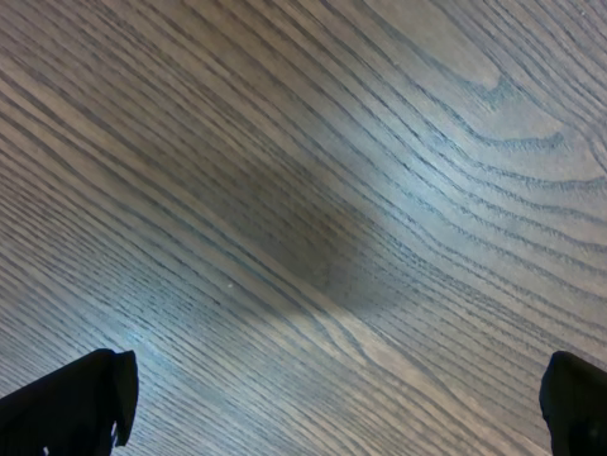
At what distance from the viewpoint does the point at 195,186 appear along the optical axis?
0.18m

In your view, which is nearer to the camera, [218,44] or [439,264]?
[218,44]

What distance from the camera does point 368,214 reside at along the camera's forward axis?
7.22 inches

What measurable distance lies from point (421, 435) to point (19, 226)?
0.704 ft

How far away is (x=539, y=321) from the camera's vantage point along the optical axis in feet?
0.64

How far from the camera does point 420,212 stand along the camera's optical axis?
0.18 meters

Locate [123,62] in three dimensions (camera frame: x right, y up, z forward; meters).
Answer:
(-0.072, 0.067, 0.168)

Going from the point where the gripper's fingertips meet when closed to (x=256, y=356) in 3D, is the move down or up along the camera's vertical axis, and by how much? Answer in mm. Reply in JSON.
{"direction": "down", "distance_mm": 27}

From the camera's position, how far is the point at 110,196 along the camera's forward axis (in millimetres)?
179

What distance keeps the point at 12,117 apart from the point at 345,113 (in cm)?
13.7

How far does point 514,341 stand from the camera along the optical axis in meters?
0.20

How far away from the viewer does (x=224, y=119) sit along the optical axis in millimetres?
174

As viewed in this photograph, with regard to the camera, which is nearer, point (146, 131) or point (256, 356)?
point (146, 131)

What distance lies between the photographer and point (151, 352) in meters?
0.20

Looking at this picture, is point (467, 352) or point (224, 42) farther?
point (467, 352)

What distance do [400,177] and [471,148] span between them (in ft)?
0.11

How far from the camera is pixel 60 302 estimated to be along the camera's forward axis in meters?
0.19

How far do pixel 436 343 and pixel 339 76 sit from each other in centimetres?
13.2

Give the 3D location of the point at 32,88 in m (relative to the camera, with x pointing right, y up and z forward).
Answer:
(-0.109, 0.057, 0.170)

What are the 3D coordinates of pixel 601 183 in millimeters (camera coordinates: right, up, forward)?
(137, 21, 181)

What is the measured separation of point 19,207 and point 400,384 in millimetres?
192

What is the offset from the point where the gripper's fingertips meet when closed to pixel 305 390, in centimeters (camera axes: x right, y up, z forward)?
(-0.2, -4.6, 10.7)

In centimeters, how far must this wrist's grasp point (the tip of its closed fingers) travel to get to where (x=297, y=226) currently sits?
9.6

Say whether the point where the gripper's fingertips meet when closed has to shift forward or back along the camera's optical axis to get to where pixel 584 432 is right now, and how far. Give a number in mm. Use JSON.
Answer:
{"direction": "back", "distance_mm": 23}

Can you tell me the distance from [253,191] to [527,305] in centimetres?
14.2
